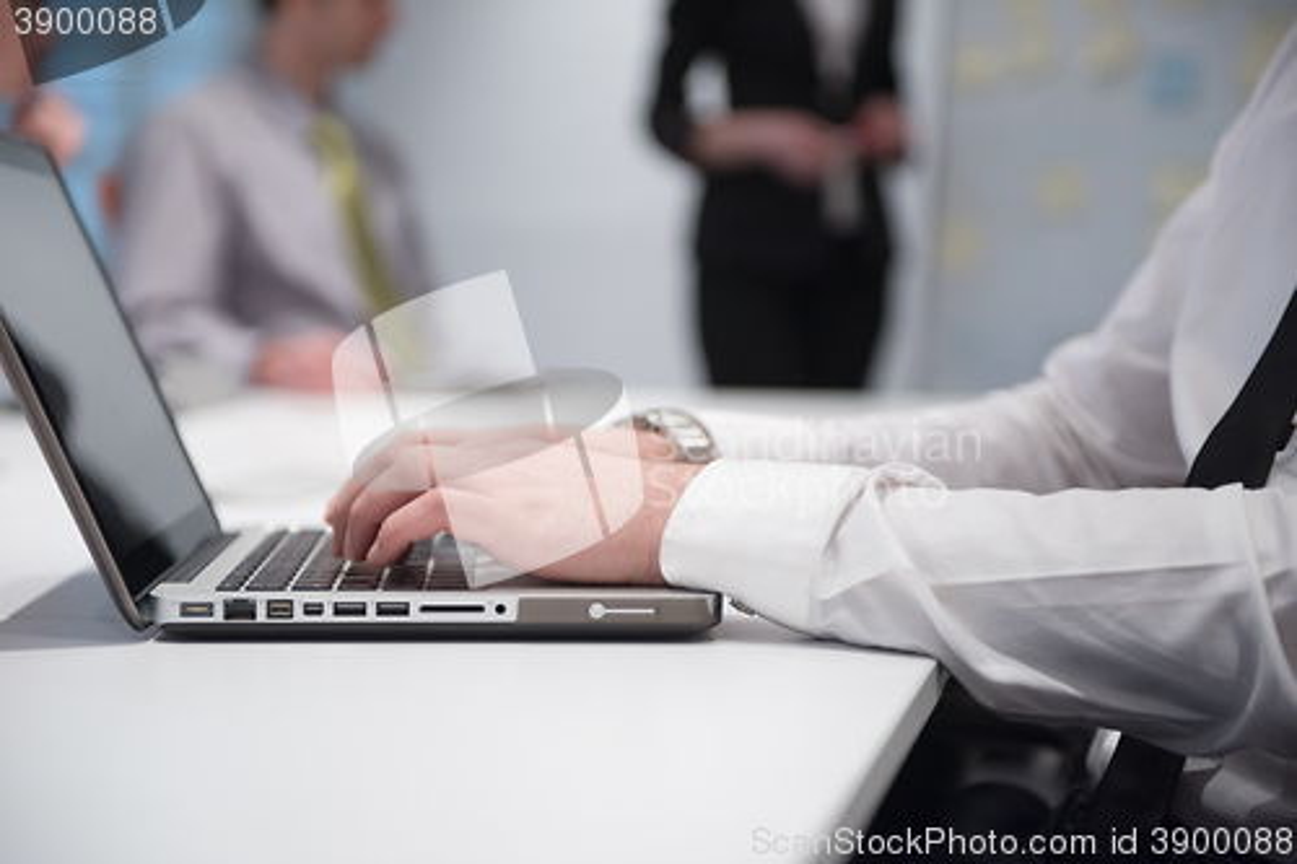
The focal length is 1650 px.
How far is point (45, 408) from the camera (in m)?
0.657
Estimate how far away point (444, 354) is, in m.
0.830
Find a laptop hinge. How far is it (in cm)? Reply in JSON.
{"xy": [190, 564], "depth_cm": 72.5}
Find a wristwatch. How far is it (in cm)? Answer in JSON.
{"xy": [680, 434], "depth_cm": 81.9}
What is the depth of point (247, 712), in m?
0.611
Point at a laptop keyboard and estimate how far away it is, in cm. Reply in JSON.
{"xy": [343, 574], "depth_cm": 70.1}
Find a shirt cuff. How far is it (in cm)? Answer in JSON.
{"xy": [758, 533], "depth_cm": 67.9}
